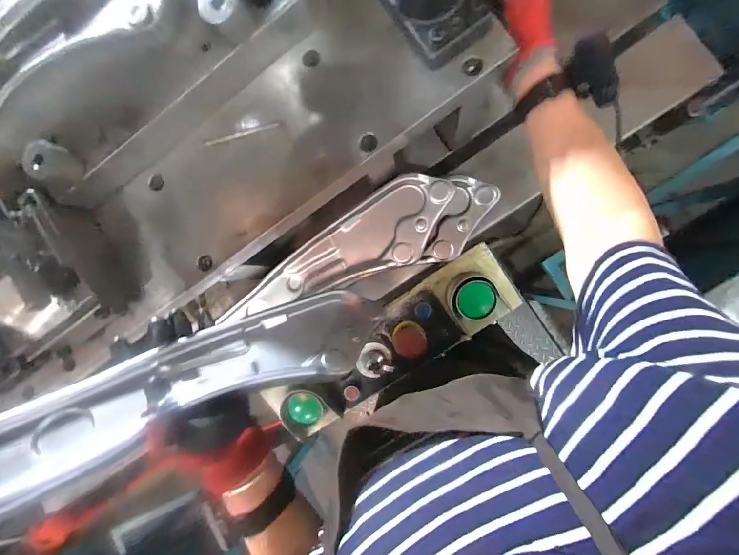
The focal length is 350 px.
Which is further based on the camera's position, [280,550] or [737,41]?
[737,41]

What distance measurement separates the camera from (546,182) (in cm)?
39.8

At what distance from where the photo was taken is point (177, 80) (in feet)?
1.27

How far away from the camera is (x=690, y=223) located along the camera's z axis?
1189 millimetres

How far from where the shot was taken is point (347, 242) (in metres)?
0.66

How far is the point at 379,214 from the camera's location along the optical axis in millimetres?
643

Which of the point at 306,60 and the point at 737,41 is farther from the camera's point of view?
the point at 737,41

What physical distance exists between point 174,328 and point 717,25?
182.7 centimetres

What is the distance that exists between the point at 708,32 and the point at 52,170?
73.48 inches

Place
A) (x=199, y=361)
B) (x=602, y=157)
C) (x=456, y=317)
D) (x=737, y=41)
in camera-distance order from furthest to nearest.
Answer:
1. (x=737, y=41)
2. (x=456, y=317)
3. (x=199, y=361)
4. (x=602, y=157)

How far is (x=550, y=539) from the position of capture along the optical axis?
178 mm

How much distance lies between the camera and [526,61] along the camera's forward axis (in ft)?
1.31

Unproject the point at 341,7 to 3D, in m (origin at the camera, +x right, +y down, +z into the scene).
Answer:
(-0.031, -0.307, 0.395)

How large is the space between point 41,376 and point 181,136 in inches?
15.27

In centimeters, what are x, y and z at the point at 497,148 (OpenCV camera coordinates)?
(20.6, -20.9, 56.3)

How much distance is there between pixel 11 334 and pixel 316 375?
339 millimetres

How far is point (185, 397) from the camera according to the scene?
336mm

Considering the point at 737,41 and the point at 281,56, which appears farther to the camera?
the point at 737,41

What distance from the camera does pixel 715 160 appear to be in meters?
1.06

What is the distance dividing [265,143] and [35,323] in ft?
1.07

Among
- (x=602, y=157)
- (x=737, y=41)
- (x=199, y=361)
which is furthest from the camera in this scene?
(x=737, y=41)

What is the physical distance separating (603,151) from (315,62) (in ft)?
1.07

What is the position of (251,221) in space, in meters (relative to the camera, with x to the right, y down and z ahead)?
(-0.144, -0.068, 0.422)
